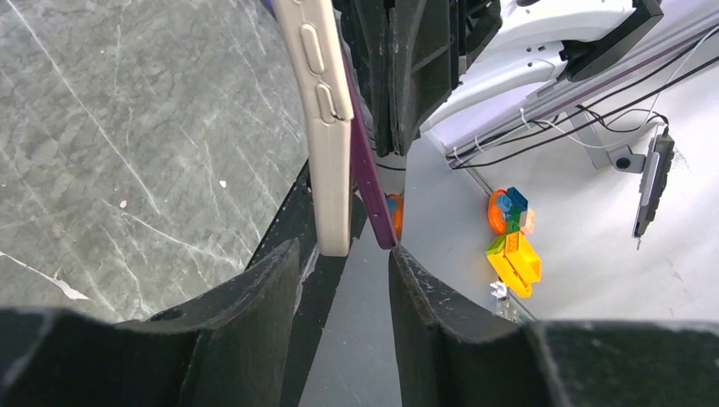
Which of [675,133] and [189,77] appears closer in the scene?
[189,77]

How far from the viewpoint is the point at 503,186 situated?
1057 millimetres

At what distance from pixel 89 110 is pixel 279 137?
220mm

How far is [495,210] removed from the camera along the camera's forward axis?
893 mm

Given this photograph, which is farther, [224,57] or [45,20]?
[224,57]

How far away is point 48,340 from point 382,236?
0.113m

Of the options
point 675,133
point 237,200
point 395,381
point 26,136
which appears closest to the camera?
point 26,136

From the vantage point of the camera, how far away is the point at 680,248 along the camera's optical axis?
1.160 metres

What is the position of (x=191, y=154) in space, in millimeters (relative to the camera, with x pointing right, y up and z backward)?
(-187, 57, -407)

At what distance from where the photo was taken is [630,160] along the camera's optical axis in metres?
0.717

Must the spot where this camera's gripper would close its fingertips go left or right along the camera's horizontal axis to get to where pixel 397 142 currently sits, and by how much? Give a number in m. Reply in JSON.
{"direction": "right", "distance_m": 0.021}

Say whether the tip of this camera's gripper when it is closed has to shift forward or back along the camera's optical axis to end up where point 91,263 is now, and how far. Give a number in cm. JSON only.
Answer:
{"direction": "forward", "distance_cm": 15.7}

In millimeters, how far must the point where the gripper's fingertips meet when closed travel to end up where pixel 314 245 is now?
332

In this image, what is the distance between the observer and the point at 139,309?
1.045 ft

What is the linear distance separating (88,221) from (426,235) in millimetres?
507

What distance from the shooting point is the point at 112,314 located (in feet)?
0.995

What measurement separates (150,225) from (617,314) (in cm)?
176.3

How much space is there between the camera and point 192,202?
38.8 centimetres

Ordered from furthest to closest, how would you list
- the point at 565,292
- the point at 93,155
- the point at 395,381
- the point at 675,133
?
the point at 565,292 → the point at 675,133 → the point at 395,381 → the point at 93,155

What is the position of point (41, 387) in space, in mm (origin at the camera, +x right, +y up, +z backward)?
(-29, -16, -33)

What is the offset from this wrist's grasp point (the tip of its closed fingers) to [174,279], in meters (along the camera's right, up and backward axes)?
(-0.170, -0.053, -0.198)

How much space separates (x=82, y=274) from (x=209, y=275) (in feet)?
0.350

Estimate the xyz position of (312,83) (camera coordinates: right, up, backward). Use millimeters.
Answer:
(-11, 28, -84)

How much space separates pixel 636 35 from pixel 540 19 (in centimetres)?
13.4

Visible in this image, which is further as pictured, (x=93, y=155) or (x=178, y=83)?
(x=178, y=83)

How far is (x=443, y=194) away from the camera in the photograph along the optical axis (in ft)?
2.538

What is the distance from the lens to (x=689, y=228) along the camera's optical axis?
108.7 cm
